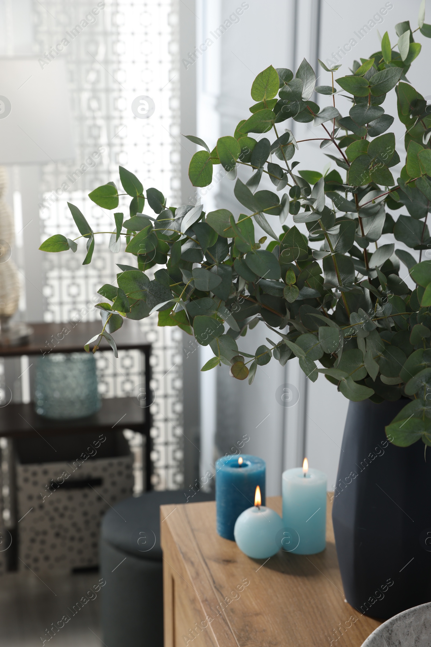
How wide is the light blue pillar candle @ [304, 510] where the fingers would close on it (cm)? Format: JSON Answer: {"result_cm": 5.0}
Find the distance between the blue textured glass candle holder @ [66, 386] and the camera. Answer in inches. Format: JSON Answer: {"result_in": 93.7}
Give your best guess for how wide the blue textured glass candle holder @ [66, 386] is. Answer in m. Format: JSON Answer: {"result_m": 0.169}
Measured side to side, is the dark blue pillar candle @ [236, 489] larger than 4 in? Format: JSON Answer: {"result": false}
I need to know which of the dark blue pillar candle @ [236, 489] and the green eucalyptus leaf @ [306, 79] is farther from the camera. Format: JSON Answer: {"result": "dark blue pillar candle"}
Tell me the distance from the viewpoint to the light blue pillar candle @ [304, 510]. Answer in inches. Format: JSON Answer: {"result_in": 43.7}
